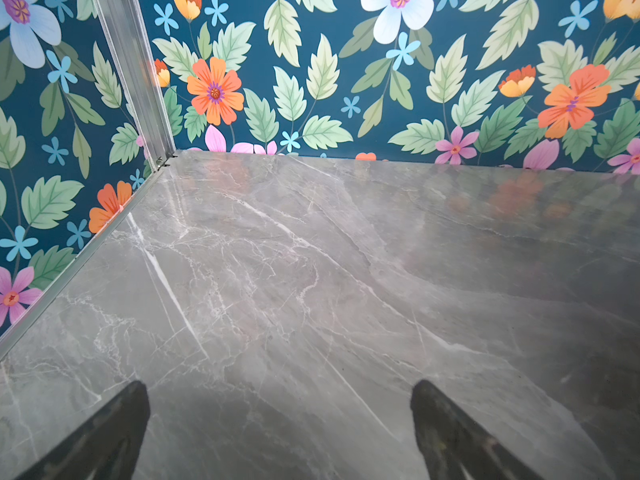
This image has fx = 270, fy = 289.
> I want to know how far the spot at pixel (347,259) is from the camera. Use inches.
About 10.4in from the camera.
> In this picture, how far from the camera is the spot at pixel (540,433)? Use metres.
The camera is 0.176m from the spot at pixel (540,433).
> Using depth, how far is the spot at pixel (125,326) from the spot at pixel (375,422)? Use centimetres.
It comes to 19.2cm.
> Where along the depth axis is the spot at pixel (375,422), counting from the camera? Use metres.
Close to 0.167m.
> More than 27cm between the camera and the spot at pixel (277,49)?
Yes
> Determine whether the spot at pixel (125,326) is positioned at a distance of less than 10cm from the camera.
No
